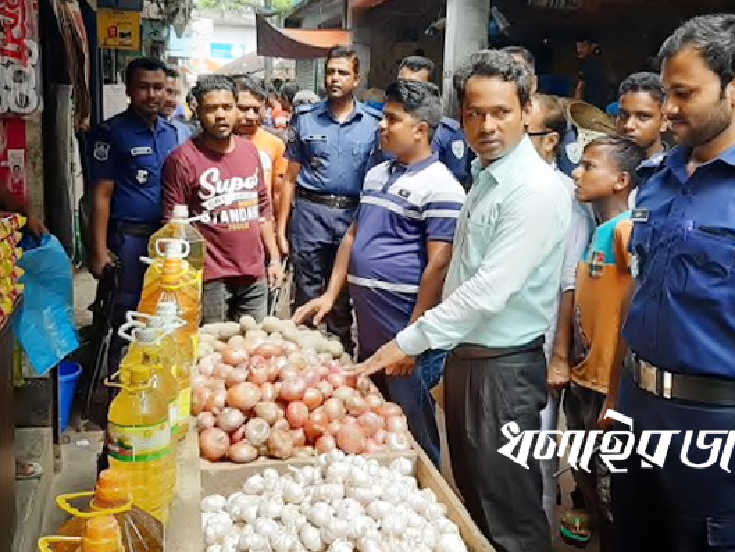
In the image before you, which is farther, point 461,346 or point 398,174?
point 398,174

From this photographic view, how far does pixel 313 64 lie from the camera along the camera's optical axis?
65.2 feet

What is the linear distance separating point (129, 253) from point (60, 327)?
2.22 meters

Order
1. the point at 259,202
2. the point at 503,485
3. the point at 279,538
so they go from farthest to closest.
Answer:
the point at 259,202, the point at 503,485, the point at 279,538

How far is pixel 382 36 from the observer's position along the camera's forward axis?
14668 millimetres

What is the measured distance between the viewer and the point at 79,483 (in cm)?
358

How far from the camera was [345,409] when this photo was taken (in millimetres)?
3013

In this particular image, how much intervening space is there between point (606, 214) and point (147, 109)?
10.2 ft

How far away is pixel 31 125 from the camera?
5171 mm

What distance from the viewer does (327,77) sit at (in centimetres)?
557

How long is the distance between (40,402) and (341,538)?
1860 mm

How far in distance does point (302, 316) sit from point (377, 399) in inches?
39.2

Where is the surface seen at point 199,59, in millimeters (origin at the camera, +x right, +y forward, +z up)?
(-7837, 37650, 10106)

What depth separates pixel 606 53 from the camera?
1072 cm

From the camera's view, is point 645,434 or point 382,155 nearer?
point 645,434

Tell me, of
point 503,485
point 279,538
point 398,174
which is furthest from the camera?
point 398,174

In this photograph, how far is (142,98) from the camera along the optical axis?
5.33 m

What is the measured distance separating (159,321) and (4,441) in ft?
2.53

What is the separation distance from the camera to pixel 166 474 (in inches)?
80.1

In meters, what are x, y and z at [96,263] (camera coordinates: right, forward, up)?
(-1.72, 5.13, 0.08)

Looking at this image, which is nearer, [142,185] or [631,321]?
[631,321]

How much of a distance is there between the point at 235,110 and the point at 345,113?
937 mm

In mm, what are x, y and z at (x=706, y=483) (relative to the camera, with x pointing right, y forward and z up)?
(1044, 2487, -638)
